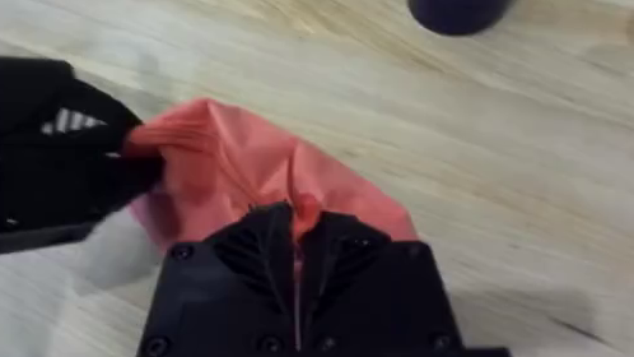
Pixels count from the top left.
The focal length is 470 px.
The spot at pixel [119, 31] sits 38 cm from the camera.
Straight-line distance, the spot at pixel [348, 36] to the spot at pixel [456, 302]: 21 cm.
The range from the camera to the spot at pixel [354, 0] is 37 cm.
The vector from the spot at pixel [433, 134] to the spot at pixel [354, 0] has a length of 13 cm.
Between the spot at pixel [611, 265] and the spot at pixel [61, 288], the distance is 36 cm.
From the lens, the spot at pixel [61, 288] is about 32 cm away.
